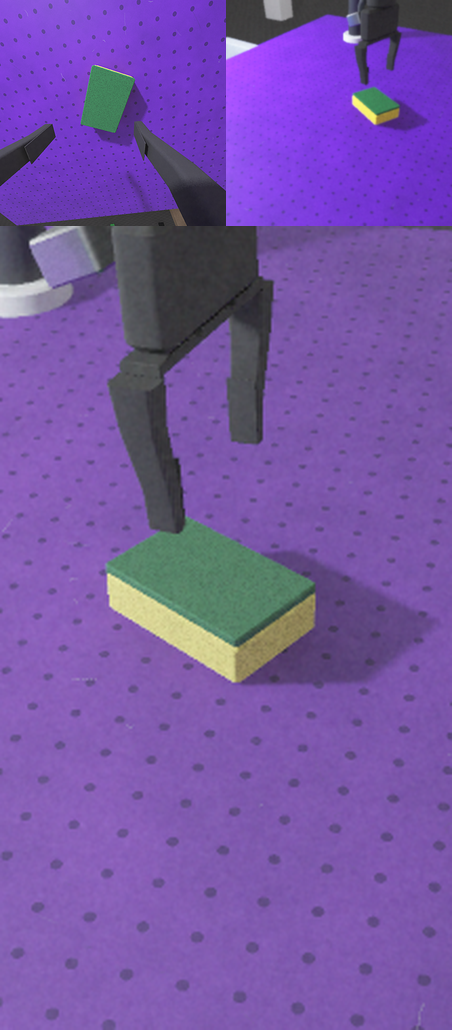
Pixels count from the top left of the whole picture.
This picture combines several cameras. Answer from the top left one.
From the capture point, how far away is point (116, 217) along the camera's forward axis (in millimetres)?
1701

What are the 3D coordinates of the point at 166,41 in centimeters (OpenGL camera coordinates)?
(8.0, 10.6, -15.4)

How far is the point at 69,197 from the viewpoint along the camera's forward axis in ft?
1.061

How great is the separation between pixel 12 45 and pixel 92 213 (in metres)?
0.501

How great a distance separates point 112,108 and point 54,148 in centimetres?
17.8

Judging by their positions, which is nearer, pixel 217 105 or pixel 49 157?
pixel 217 105

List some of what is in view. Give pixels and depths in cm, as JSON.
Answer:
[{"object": "sponge", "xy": [106, 98], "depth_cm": 15.9}]

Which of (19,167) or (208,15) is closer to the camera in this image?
(19,167)

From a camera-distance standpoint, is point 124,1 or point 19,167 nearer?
point 19,167

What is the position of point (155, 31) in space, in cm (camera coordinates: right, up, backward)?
(6.2, 11.6, -15.0)

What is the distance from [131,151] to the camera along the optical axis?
0.243 m

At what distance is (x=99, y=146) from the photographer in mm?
238

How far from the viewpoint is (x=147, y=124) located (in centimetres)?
21.3

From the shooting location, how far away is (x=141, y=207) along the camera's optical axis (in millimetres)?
343

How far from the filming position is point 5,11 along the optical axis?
14.2cm

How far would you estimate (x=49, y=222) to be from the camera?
1.797m

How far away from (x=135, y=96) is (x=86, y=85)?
0.090m

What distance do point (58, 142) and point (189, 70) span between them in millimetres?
289
